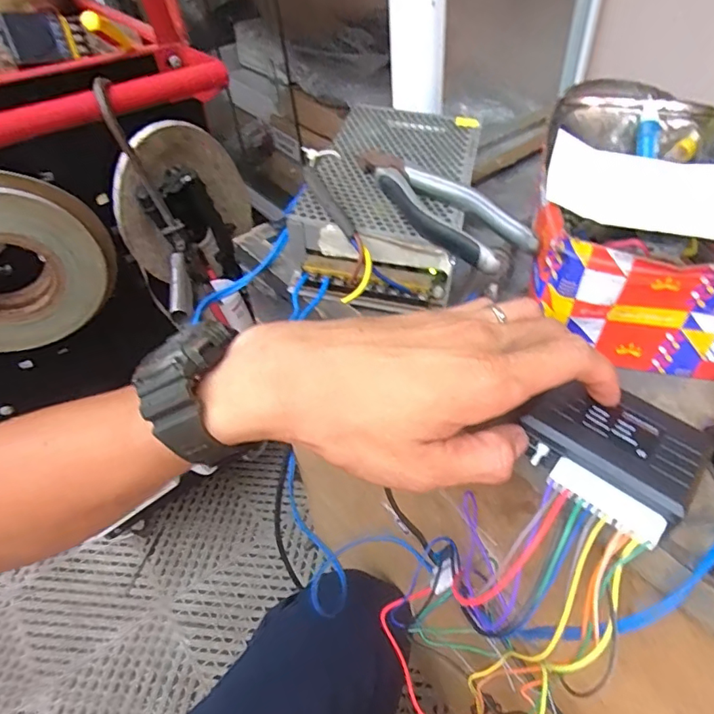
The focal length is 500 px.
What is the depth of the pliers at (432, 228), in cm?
33.1
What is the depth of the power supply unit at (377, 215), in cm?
37.9
